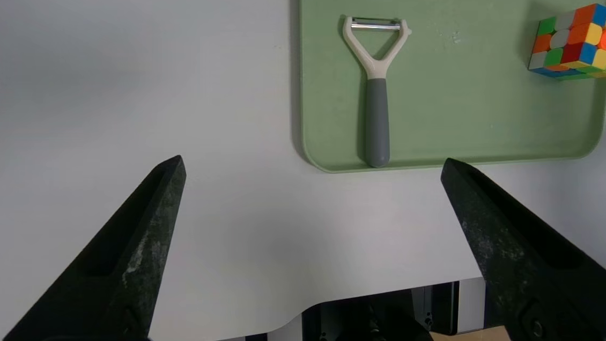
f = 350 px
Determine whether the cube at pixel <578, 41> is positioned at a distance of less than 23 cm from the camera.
no
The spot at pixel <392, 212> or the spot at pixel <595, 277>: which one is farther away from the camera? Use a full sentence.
Looking at the spot at pixel <392, 212> and the spot at pixel <595, 277>, the one further back is the spot at pixel <392, 212>.
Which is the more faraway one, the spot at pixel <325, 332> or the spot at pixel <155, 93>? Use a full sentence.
Between the spot at pixel <325, 332> and the spot at pixel <155, 93>, the one lying at greater depth is the spot at pixel <325, 332>.
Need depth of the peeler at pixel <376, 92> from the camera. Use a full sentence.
Measured from the camera, the peeler at pixel <376, 92> is 33.4 cm away.
